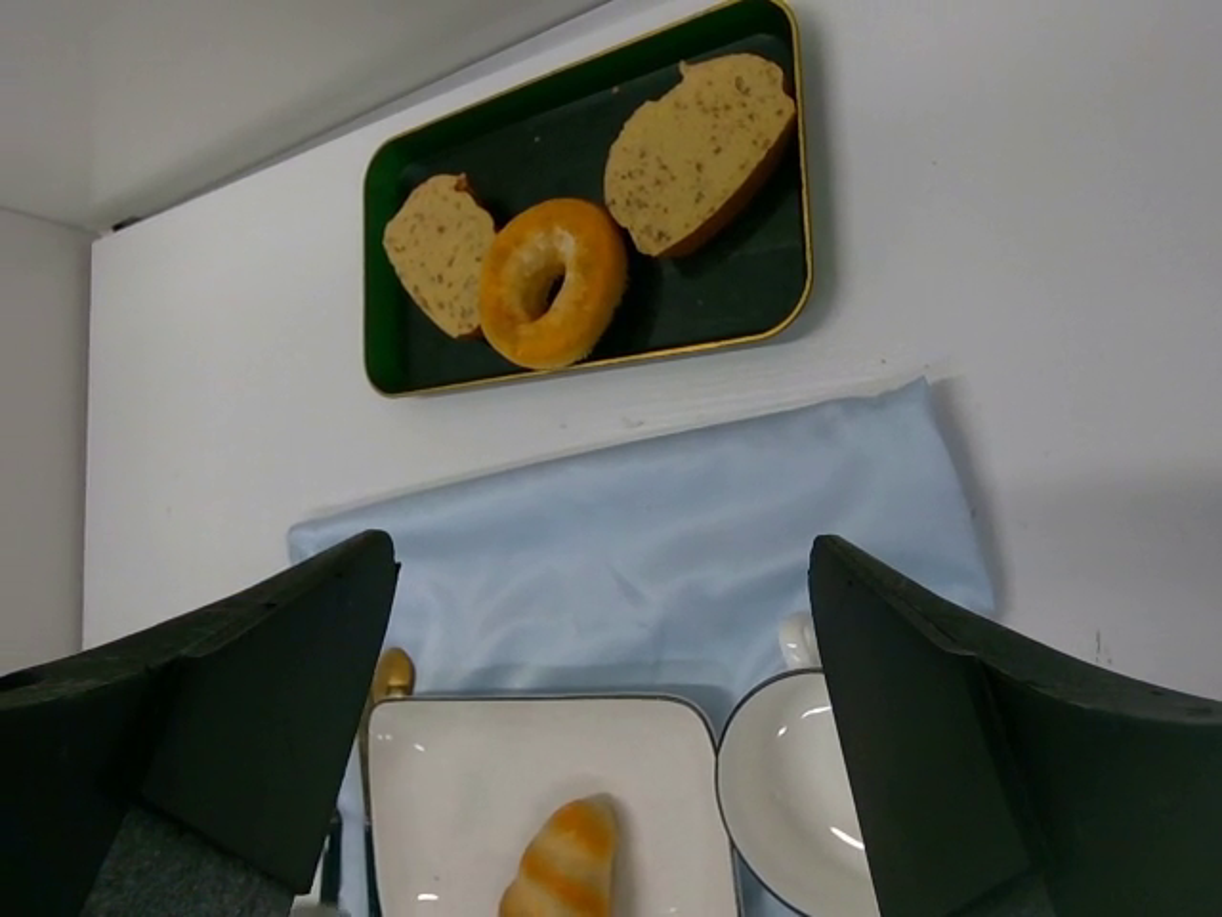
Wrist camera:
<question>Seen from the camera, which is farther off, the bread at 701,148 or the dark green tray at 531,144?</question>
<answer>dark green tray</answer>
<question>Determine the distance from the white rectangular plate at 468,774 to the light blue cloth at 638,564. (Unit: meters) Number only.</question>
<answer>0.177</answer>
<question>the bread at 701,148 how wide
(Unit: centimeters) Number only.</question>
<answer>10.9</answer>
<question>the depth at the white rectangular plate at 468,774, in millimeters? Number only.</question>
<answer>458</answer>
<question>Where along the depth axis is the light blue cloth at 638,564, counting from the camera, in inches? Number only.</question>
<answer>16.3</answer>
